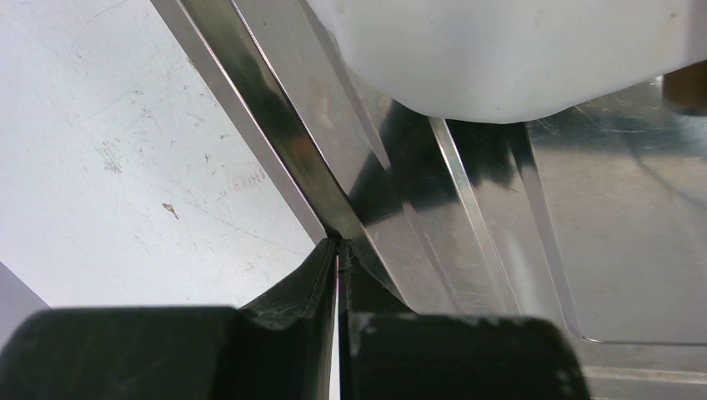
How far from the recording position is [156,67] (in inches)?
5.44

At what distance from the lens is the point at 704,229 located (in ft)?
0.348

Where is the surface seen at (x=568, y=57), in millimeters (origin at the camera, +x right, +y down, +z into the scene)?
(49, -33, 81)

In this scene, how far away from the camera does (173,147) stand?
16.3cm

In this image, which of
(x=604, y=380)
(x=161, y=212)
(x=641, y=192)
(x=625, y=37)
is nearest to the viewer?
(x=625, y=37)

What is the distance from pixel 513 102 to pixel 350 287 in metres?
0.062

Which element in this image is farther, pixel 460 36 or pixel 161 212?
pixel 161 212

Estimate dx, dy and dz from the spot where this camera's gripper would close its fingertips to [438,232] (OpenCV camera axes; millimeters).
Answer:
(39, -6, -8)

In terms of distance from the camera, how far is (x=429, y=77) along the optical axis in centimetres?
9.1

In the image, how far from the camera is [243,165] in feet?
0.511

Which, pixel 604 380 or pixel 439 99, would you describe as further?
pixel 604 380

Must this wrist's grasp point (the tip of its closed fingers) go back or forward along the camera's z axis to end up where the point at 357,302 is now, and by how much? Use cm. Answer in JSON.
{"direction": "back", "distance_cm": 6.7}

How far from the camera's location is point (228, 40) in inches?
4.56

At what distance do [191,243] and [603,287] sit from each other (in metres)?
0.202

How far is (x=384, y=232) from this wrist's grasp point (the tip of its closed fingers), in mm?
20

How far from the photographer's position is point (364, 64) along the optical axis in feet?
0.308

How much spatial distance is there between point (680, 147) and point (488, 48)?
61 mm

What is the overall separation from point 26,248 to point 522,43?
0.393 metres

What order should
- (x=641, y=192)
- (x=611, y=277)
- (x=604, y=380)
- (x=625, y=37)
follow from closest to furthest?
(x=625, y=37)
(x=641, y=192)
(x=611, y=277)
(x=604, y=380)

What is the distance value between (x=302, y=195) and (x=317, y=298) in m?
0.063

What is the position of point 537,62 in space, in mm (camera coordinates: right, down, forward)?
(43, -33, 83)

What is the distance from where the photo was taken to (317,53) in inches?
4.42

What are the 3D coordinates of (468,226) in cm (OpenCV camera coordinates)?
(4.4, 0.8, 13.4)

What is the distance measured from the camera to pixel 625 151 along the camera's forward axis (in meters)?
0.099

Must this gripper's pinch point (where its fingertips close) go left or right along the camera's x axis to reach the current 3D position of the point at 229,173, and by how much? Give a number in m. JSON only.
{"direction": "left", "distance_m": 0.050}

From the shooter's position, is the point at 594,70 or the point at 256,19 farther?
the point at 256,19
